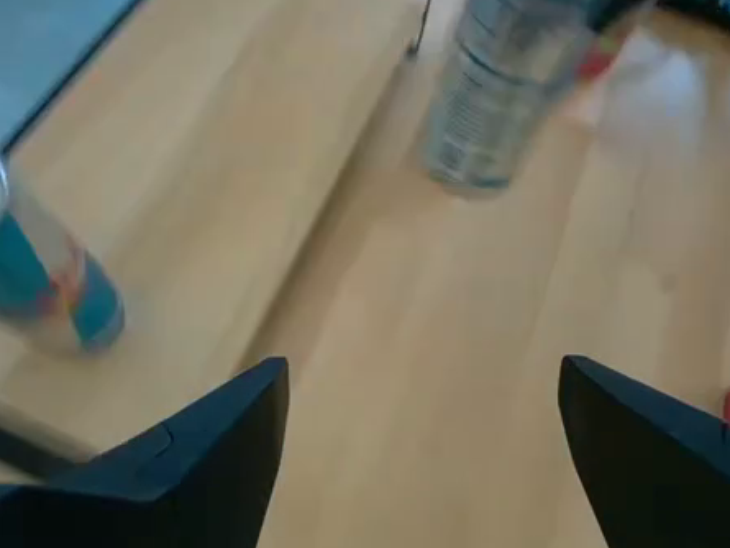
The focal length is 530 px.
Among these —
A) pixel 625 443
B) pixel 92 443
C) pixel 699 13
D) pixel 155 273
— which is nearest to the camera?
pixel 625 443

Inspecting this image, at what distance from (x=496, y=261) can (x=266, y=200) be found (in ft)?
0.58

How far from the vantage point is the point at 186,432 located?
2.82 inches

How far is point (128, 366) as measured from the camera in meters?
0.30

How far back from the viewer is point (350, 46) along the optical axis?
0.41 metres

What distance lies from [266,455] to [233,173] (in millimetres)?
293

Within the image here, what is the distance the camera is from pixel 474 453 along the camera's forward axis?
0.34 meters

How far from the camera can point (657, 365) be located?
0.38m

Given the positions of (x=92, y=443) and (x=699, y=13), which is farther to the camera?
(x=699, y=13)

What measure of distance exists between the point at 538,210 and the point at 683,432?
37.6 cm

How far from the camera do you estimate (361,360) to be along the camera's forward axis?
361 mm

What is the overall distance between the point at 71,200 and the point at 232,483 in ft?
1.04

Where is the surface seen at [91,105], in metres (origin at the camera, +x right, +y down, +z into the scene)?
(-0.187, -0.115, 0.364)

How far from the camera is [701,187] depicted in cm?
45.4

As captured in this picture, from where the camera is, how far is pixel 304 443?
1.100 ft

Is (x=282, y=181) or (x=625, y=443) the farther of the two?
(x=282, y=181)

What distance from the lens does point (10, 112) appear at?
135.1 centimetres

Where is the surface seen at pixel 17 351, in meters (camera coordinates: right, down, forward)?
(-0.195, 0.044, 0.295)

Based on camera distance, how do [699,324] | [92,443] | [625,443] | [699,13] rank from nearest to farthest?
1. [625,443]
2. [92,443]
3. [699,324]
4. [699,13]

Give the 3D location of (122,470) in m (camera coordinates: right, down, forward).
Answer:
(-0.028, 0.023, 0.061)

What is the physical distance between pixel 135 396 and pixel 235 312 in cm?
7.2

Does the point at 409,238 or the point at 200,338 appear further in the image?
the point at 409,238

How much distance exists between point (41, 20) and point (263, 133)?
4.966ft
